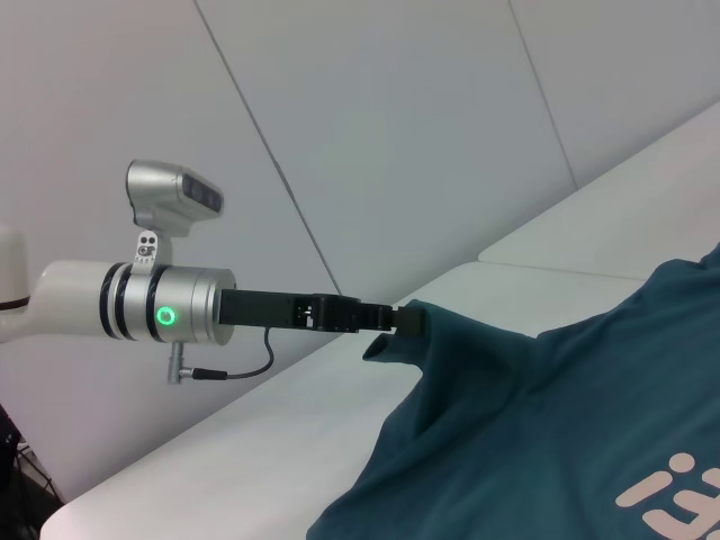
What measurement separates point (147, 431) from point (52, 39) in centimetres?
43.5

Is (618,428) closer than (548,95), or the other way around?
(618,428)

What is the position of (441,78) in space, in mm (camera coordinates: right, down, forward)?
(96, -249, 870)

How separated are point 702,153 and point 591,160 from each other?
156mm

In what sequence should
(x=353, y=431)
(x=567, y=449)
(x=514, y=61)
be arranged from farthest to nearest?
(x=514, y=61) > (x=353, y=431) > (x=567, y=449)

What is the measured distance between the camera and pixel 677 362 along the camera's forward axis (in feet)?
1.569

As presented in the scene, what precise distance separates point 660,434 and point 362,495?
0.199 m

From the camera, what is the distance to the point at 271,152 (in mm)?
802

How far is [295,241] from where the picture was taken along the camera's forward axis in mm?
832

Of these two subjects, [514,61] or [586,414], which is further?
[514,61]

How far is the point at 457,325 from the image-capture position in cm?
51.1

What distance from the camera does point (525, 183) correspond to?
3.106ft

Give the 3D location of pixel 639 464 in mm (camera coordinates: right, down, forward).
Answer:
(161, 112, 404)

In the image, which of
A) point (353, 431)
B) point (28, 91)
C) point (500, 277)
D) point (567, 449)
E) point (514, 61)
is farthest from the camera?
point (514, 61)

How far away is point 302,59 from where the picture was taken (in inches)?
31.39

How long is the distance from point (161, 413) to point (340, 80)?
1.466 feet

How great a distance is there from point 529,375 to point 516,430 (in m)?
0.069

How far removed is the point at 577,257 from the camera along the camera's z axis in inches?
29.07

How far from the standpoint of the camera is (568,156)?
3.174 feet

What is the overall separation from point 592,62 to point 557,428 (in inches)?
26.16

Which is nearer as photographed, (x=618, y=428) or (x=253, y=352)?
(x=618, y=428)

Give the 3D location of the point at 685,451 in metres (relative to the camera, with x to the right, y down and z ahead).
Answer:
(0.184, 0.103, 0.398)

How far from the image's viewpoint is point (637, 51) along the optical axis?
3.230 ft
